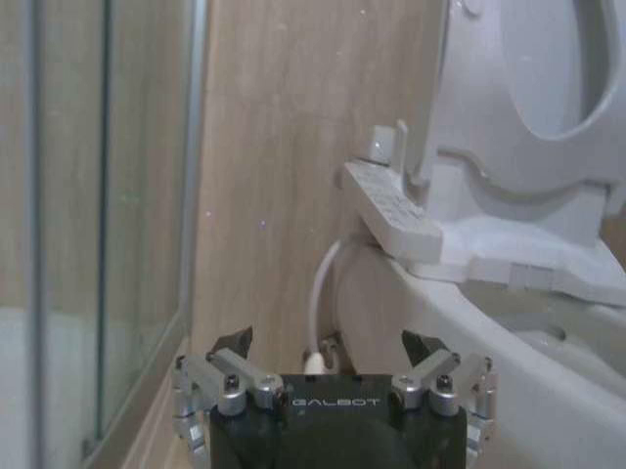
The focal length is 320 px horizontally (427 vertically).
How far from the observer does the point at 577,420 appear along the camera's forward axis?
25.2cm

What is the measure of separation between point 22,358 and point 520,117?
684 millimetres

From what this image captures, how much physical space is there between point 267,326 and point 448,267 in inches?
19.71

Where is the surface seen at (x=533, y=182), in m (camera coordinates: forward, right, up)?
(0.514, 0.356, 0.070)

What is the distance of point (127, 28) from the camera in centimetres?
46.3

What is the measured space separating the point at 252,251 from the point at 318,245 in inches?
6.57

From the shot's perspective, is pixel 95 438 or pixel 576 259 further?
pixel 576 259

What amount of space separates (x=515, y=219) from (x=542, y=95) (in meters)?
0.175

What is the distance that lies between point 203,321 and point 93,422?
0.342m

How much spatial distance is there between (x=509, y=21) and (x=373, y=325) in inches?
18.07

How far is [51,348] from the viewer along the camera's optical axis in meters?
0.370

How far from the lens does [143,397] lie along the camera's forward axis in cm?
62.6

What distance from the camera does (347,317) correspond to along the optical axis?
63.9cm

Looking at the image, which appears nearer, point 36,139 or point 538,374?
point 538,374

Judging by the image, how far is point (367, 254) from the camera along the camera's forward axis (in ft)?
1.934

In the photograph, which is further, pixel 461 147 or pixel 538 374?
pixel 461 147

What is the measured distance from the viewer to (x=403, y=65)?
806 millimetres

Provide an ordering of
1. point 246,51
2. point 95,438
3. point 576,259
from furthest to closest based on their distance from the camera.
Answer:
1. point 246,51
2. point 576,259
3. point 95,438

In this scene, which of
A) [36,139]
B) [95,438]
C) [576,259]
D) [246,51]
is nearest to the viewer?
[36,139]

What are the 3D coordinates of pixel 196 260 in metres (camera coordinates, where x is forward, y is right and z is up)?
(0.780, -0.293, -0.040)

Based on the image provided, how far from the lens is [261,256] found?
2.610 feet

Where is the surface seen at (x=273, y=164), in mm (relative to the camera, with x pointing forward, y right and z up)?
(780, -103, 137)

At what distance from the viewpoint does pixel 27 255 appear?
0.330m
